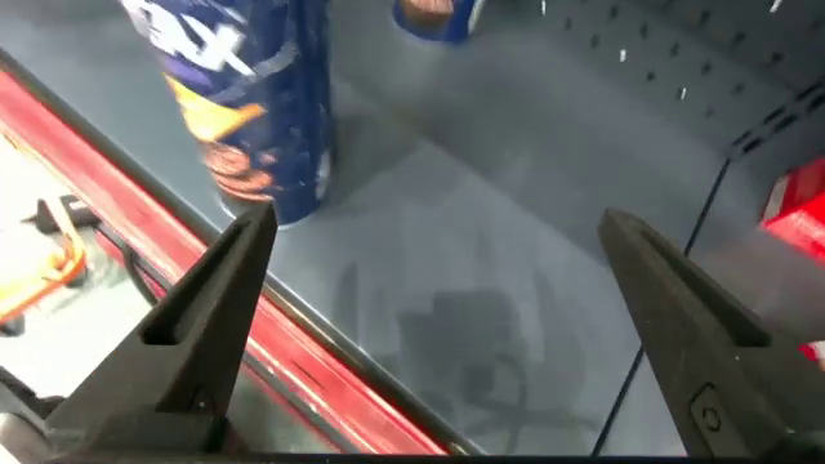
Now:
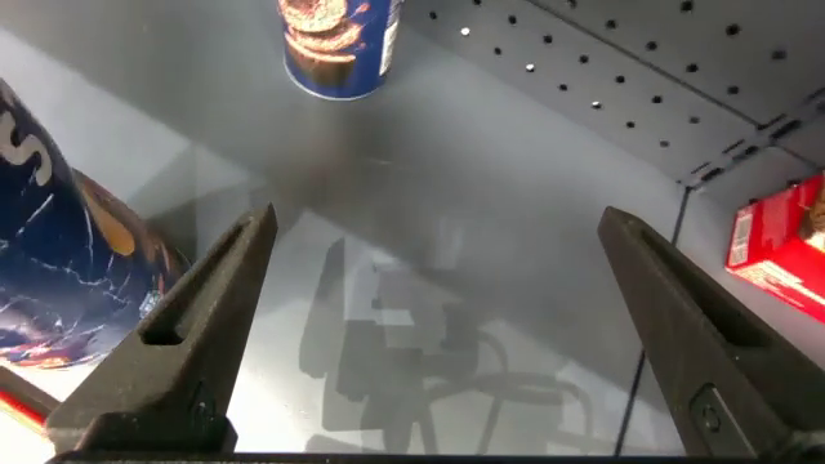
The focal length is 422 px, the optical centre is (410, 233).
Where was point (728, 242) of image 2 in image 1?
[764, 204]
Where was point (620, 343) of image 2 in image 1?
hidden
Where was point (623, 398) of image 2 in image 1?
hidden
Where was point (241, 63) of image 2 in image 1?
[357, 12]
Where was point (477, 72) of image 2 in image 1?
[549, 46]
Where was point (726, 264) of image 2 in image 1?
[758, 224]
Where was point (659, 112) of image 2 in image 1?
[707, 80]
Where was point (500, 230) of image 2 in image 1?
[557, 167]
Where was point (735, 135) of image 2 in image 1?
[776, 103]
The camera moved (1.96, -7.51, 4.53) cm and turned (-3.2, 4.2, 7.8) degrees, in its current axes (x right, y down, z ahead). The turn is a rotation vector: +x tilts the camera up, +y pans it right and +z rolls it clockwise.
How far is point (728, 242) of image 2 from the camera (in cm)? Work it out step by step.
Same point in image 1: (764, 204)
Lens distortion: small
Corrected for the turn = (764, 204) rotated by (3.2, -4.2, -7.8) degrees = (709, 139)
Shift in y = 139 − 242 = -103 px
Pixels from centre = 139 − 233 = -94 px
Depth = (focal length × move down − pixels from centre × move ahead) / shift = (422 × (-7.51) − (-94) × 4.53) / (-103) = (-3169.22 − (-425.82)) / (-103) = -2743.4 / (-103) = 26.6 cm
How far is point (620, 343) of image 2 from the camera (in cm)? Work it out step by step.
Same point in image 1: hidden, so can't triangulate
Depth ≈ 24.4 cm
